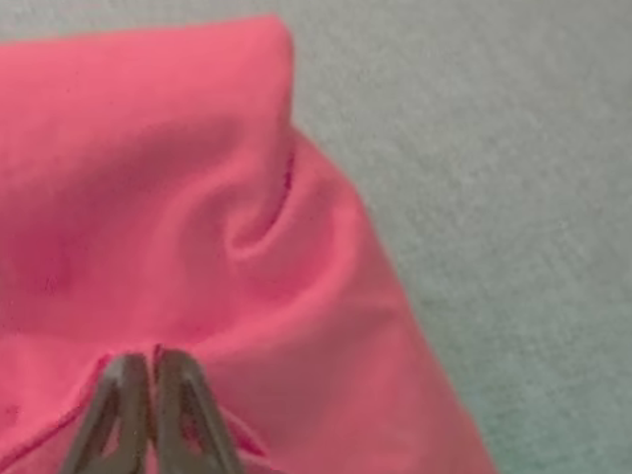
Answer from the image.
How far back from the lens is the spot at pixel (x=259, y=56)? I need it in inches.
4.6

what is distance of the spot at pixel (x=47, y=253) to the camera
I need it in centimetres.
12.2

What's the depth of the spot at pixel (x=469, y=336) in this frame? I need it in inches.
6.3

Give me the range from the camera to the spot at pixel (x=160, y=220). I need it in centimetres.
11.5

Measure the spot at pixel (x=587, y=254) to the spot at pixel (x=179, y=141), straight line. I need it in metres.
0.113

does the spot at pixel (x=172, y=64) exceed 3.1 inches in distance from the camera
yes

